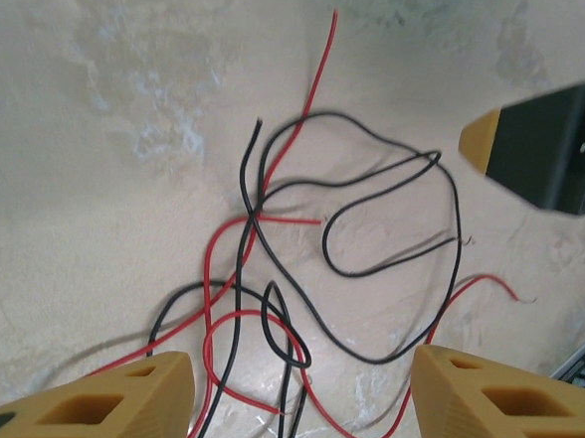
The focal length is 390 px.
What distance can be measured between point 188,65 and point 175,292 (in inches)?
5.40

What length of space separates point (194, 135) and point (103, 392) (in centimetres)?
18.5

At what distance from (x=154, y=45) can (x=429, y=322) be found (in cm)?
28.6

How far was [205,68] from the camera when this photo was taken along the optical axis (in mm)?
242

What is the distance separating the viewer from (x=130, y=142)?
21.7 centimetres

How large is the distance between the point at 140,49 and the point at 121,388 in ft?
0.681

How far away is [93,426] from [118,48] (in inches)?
8.44

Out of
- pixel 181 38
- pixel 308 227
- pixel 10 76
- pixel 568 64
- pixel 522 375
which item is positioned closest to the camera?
pixel 522 375

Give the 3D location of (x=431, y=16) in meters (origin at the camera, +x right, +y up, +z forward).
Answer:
(0.126, 0.185, 0.351)

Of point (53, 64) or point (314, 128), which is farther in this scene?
point (314, 128)

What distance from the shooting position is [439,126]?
34.4 cm

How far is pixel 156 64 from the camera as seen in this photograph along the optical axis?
22.8cm

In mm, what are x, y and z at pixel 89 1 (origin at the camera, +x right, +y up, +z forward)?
(-112, 120, 213)

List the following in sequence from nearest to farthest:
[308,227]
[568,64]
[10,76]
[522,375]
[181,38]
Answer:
1. [522,375]
2. [10,76]
3. [181,38]
4. [308,227]
5. [568,64]

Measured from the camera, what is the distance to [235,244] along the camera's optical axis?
0.243 metres

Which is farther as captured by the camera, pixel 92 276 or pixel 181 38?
pixel 181 38

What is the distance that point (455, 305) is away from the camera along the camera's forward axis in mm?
335

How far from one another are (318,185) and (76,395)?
8.67 inches

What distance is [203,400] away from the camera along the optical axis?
0.225m

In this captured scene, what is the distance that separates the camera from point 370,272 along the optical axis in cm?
29.2

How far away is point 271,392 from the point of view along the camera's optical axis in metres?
0.246

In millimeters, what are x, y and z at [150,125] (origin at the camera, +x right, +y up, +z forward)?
(-82, 54, 224)

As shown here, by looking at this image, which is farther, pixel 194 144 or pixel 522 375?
pixel 194 144
